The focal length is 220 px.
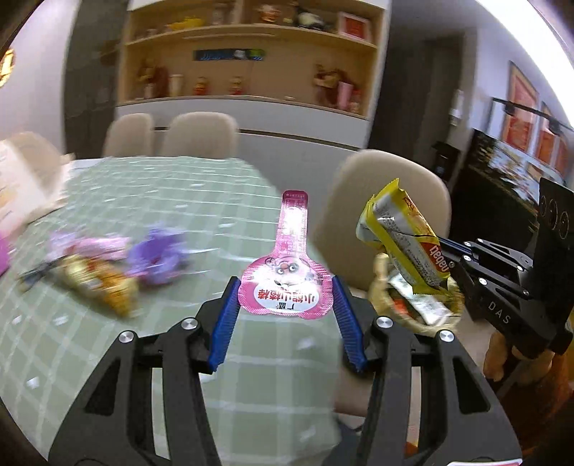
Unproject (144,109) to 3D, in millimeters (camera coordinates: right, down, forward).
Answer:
(-912, -775, 1060)

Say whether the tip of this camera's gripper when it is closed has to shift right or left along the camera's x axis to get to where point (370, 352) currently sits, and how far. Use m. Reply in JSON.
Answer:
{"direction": "right", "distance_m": 0.031}

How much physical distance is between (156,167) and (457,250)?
0.669 meters

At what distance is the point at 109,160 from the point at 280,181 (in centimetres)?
94.8

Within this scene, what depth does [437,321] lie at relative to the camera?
324mm

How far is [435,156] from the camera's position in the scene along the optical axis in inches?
64.37

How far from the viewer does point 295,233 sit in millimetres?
149

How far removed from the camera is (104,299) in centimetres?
16.9

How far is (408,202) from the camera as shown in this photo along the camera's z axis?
0.155 meters

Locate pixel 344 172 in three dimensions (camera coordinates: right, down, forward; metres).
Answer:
(0.171, -0.162, 0.605)

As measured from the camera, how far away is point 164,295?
0.715ft

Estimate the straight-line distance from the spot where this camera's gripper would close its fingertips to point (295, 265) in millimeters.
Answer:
14

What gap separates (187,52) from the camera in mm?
1065

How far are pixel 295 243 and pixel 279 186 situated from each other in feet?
3.977

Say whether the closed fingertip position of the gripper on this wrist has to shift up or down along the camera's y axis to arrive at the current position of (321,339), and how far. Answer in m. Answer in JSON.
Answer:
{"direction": "down", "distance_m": 0.085}

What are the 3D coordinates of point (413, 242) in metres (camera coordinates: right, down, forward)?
(0.105, 0.011, 0.157)

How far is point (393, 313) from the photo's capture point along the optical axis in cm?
31.6

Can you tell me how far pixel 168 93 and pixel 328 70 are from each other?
114.0cm

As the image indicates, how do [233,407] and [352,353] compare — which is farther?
[233,407]

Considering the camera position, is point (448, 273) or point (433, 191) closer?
point (448, 273)

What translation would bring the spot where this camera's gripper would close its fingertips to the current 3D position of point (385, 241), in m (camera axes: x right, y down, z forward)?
(0.086, -0.024, 0.044)

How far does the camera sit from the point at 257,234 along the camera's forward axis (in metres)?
0.345

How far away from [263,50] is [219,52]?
0.985 ft

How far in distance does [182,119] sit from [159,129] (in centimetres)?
39.5

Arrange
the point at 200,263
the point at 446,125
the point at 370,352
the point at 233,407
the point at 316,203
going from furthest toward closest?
the point at 446,125
the point at 316,203
the point at 200,263
the point at 233,407
the point at 370,352

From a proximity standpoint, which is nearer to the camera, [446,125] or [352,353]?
[352,353]

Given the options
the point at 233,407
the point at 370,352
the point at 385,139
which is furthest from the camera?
the point at 385,139
